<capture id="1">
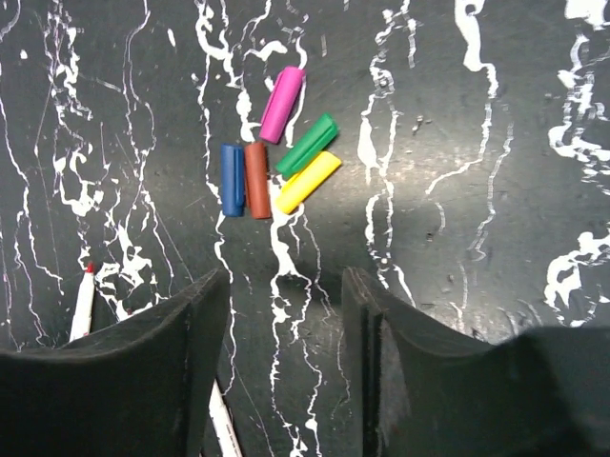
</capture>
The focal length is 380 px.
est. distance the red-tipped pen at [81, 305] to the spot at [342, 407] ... 6.8 inches
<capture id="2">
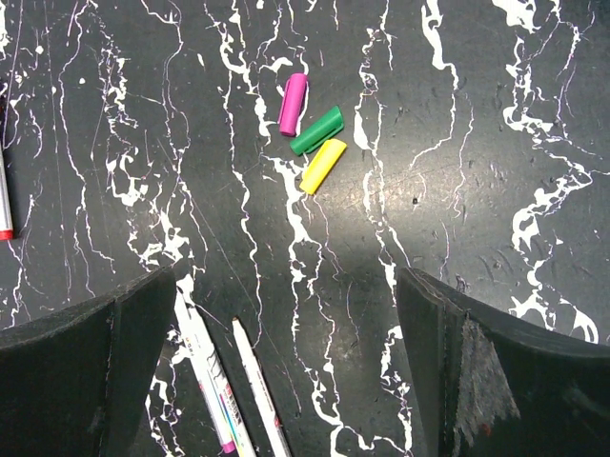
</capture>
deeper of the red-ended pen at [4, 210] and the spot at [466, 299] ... the red-ended pen at [4, 210]
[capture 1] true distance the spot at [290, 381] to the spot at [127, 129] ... 7.2 inches
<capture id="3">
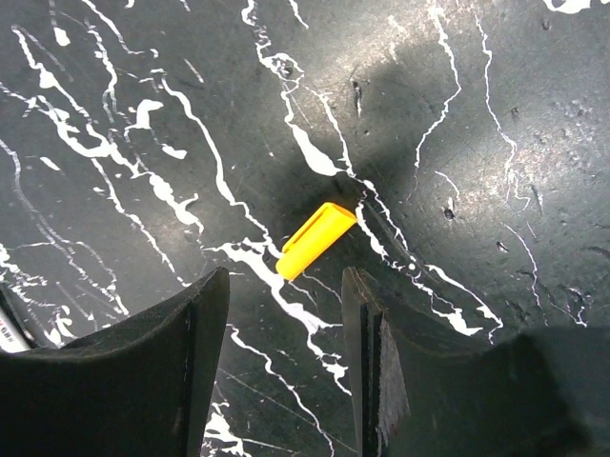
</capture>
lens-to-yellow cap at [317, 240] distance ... 6.2 inches
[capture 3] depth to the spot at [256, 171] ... 6.5 inches
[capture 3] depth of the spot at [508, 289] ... 6.3 inches
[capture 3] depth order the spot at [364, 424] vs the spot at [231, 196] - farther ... the spot at [231, 196]
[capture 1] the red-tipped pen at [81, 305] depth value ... 9.3 inches
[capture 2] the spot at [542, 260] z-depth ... 9.5 inches
